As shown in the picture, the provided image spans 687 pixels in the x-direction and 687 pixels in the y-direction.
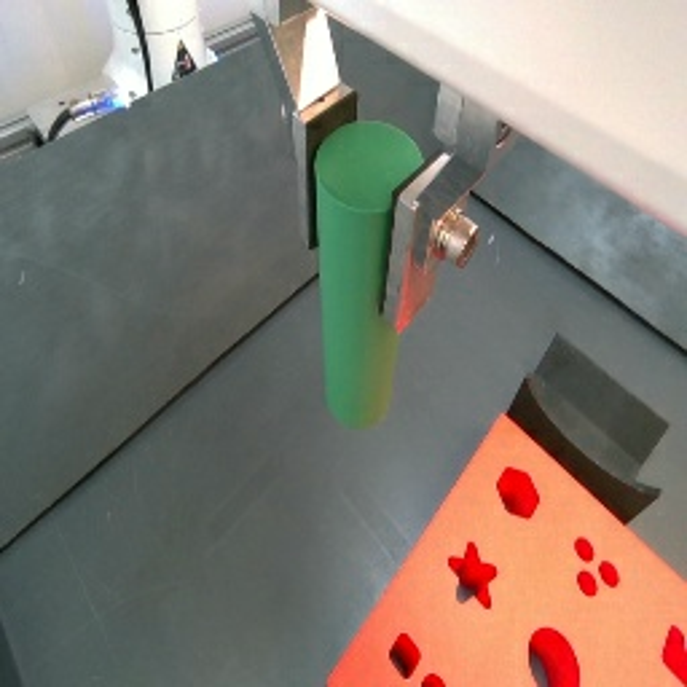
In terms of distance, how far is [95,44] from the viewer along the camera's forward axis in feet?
2.118

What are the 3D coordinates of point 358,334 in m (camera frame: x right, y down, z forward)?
(0.009, -0.004, 0.161)

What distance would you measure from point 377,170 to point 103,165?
34.1cm

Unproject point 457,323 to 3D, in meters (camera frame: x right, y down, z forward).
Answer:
(0.144, -0.020, 0.494)

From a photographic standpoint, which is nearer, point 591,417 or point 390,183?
point 390,183

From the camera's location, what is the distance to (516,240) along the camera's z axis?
57.0cm

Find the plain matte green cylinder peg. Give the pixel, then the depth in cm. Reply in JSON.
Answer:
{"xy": [358, 283], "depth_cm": 14.3}

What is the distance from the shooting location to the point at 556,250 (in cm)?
55.4

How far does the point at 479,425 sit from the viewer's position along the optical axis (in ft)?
1.415

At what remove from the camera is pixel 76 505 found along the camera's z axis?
375mm

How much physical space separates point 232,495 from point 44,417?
0.555ft

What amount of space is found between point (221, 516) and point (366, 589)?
136mm

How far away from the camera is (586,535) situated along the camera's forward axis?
33.1 cm

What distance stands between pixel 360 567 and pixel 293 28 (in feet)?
1.050

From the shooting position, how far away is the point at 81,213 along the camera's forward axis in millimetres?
370

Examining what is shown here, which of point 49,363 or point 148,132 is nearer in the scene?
point 49,363

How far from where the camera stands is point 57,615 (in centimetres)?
33.3
